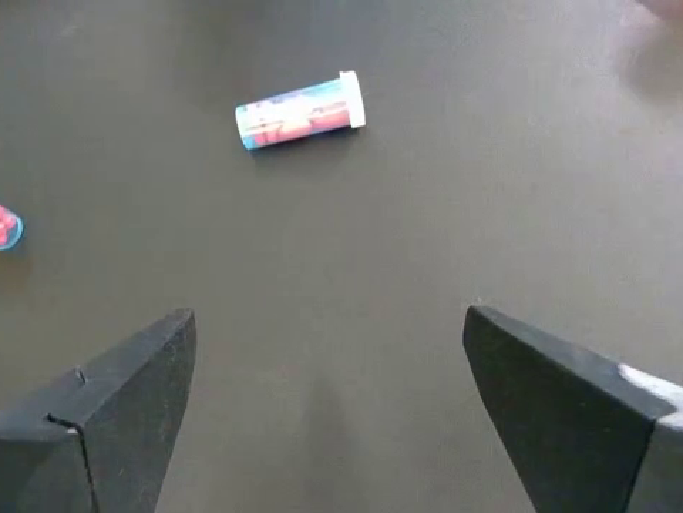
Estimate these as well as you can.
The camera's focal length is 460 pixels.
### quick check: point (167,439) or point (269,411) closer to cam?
point (167,439)

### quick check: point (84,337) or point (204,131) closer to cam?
point (84,337)

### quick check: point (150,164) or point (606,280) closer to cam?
point (606,280)

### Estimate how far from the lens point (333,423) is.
19.0 cm

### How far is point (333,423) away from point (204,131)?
16.8 cm

